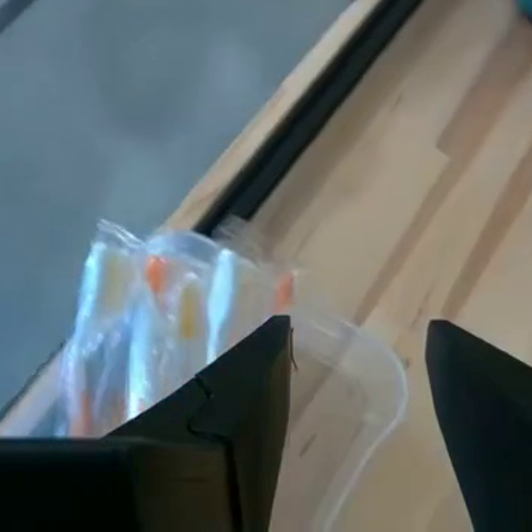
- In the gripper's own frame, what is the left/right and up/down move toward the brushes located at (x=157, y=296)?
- 7.8 cm left; 2.8 cm down.
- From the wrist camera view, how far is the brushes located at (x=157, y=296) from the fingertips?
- ~12.5 cm.
